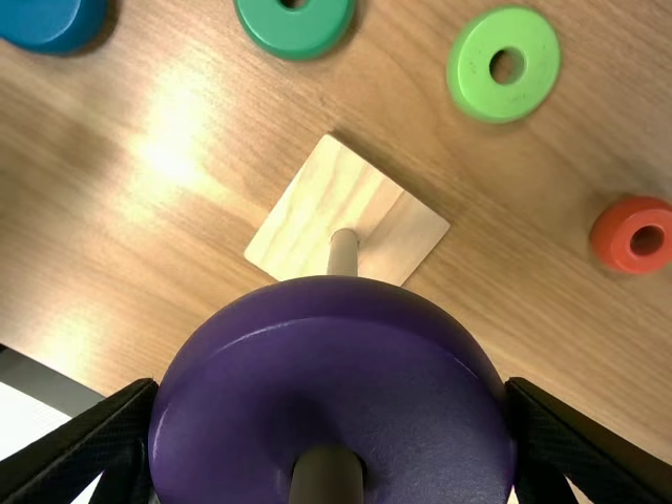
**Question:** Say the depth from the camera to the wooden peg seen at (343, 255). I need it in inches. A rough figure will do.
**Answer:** about 7 inches

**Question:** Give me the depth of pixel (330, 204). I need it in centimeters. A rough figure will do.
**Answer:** about 22 centimeters

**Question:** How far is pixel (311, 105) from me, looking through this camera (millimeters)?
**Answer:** about 220 millimeters

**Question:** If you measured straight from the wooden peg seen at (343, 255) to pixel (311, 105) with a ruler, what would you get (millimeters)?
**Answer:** about 90 millimeters

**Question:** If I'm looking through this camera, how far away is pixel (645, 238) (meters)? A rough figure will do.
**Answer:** about 0.22 meters

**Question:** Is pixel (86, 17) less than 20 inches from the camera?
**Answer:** yes

